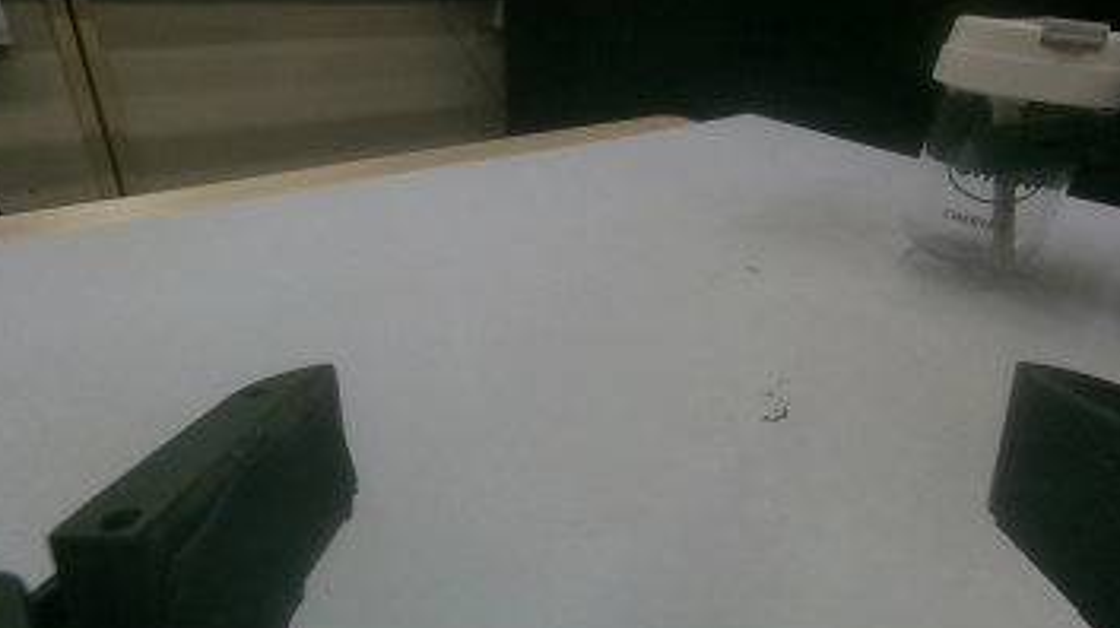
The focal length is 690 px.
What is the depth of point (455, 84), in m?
1.73
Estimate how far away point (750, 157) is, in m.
0.56
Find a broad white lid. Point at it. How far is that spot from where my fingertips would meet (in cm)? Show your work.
Where the fingertips would meet: pixel (658, 391), depth ~ 11.4 cm
Broad white lid: pixel (1061, 61), depth ~ 29.6 cm
Forward = object depth - fingertip depth = 29.6 - 11.4 = 18.2 cm
Right of the fingertips ~ 19.1 cm
Down from the fingertips ~ -13.1 cm
Distance = sqrt(forward**2 + right**2 + down**2) = sqrt(18.2**2 + 19.1**2 + (-13.1)**2) = 29.5 cm
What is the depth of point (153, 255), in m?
0.32
